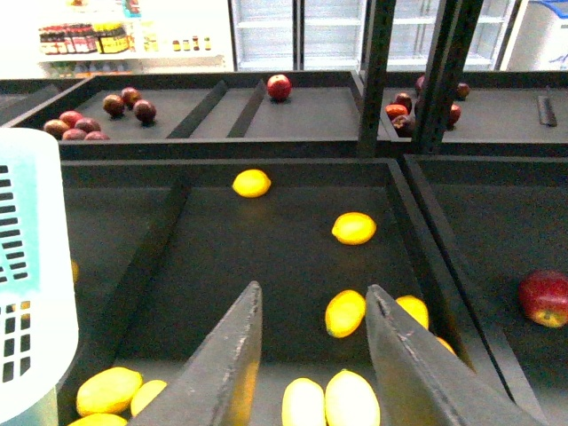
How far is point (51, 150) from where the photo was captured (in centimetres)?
32.6

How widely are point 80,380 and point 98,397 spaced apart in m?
0.045

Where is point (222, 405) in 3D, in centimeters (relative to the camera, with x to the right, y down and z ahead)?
(-1.1, 3.2, 6.1)

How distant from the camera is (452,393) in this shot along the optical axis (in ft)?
0.203

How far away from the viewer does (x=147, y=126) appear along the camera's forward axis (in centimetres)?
126.5

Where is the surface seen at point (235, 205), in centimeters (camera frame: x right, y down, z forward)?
(-11.9, -2.9, 86.4)

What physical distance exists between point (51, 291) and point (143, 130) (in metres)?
1.104

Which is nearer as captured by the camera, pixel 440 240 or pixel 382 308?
pixel 382 308

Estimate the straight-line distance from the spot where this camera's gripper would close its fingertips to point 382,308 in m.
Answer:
0.021

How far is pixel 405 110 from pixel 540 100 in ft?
1.968

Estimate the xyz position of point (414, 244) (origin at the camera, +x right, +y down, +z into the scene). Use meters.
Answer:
(0.252, 0.053, 0.680)

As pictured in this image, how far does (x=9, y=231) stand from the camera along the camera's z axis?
394 millimetres

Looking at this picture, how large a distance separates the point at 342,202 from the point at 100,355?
0.589 m

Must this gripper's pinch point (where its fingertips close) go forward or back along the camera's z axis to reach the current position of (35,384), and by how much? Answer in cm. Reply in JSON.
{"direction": "forward", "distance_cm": 9.1}

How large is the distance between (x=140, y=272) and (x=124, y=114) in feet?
3.110

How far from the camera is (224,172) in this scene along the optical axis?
35.57 inches

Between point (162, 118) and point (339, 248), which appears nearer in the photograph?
point (339, 248)

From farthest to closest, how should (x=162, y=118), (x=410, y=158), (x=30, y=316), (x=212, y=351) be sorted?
(x=162, y=118), (x=410, y=158), (x=30, y=316), (x=212, y=351)

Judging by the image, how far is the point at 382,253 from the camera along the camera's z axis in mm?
712

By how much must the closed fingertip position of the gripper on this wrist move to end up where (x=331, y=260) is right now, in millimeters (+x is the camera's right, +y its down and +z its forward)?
(85, 63, 600)

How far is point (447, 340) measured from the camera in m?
0.518

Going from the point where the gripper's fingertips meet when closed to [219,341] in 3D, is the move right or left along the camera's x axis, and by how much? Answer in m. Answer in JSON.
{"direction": "left", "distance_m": 0.021}

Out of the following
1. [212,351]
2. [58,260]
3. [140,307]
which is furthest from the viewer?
[140,307]

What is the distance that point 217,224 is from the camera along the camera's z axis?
80.6cm

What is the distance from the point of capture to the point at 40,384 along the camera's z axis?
192mm

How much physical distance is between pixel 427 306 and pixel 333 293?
0.522 feet
